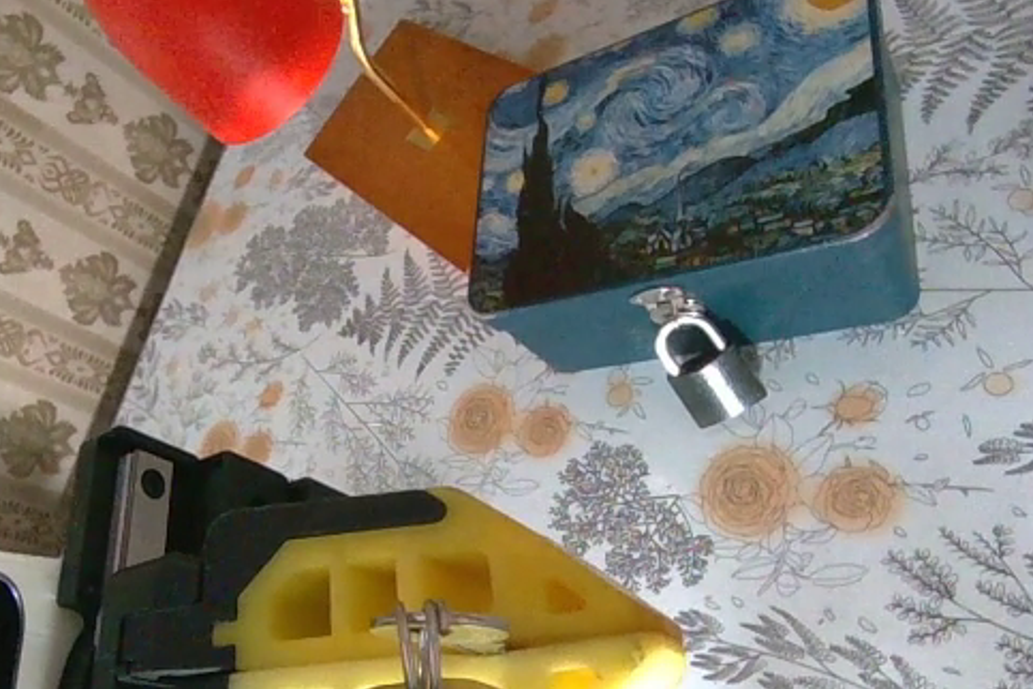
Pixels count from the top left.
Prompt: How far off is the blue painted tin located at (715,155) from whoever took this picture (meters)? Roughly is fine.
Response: roughly 0.33 m

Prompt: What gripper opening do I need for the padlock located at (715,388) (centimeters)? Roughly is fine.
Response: roughly 3 cm

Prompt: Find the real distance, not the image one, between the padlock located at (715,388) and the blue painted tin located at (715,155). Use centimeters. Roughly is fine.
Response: roughly 9 cm

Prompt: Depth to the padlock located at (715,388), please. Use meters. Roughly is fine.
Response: roughly 0.35 m

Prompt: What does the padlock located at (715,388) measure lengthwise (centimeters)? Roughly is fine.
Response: roughly 5 cm

